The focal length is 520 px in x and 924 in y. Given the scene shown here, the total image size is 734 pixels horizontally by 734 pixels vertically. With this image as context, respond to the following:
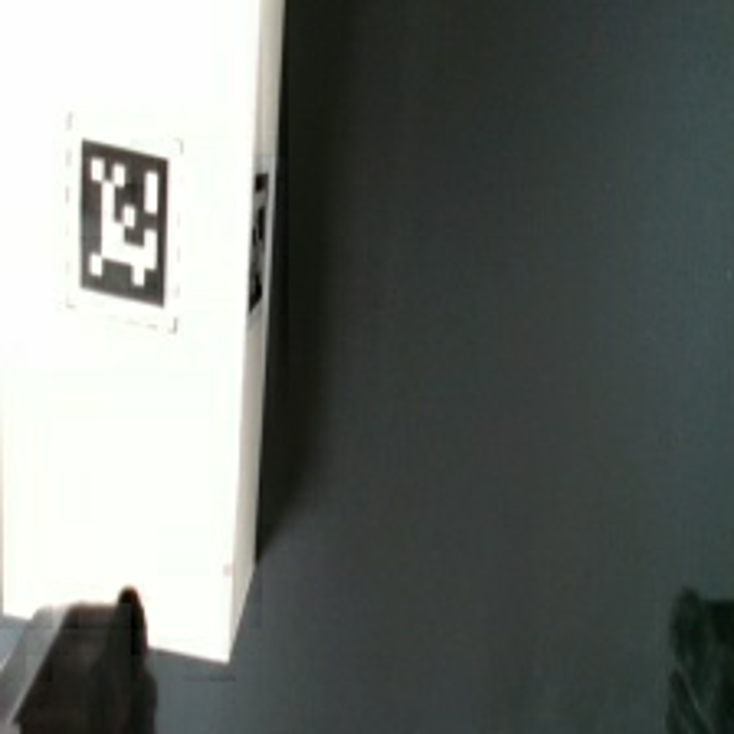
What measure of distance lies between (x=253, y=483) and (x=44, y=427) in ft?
0.172

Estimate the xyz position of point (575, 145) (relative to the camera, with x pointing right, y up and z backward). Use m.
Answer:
(0.058, 0.035, -0.149)

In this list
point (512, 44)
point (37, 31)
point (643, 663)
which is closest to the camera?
point (37, 31)

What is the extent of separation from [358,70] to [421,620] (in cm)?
9.8

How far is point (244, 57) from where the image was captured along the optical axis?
112 mm

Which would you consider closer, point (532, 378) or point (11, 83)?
point (11, 83)

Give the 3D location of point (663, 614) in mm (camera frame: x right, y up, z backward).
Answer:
(94, -46, -169)

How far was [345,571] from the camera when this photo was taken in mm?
165

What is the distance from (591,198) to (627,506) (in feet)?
0.185

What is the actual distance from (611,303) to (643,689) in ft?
0.247

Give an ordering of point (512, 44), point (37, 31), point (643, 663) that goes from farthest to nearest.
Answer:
point (643, 663) > point (512, 44) > point (37, 31)

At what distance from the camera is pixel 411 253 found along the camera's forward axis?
0.152 m

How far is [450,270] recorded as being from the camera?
15.3 centimetres

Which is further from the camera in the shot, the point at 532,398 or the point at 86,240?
the point at 532,398

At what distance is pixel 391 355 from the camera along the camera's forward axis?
0.156 meters

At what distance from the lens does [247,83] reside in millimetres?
113

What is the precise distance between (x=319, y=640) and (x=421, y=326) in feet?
0.218

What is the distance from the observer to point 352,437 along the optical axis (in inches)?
6.27

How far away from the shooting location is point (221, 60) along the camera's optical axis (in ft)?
0.368

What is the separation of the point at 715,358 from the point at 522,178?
0.223 ft

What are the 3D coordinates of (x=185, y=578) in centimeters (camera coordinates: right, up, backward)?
(-4.6, -3.0, -12.9)

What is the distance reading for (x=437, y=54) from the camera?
5.70 inches

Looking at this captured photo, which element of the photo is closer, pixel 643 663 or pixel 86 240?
pixel 86 240
